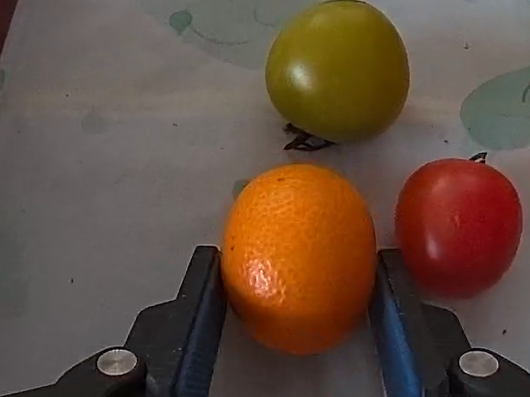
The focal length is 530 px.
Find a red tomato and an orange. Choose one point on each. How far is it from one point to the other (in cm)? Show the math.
Red tomato: pixel (457, 219), depth ≈ 11.1 cm
Orange: pixel (299, 254), depth ≈ 10.0 cm
Difference in the image plane ≈ 3.5 cm
Depth difference = 11.1 - 10.0 = 1.1 cm
Distance = √(difference in the image plane² + depth difference²) = √(3.5² + 1.1²) = 3.7 cm
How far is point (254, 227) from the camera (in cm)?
10.5
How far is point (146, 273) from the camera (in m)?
0.13
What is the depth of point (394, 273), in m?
0.10
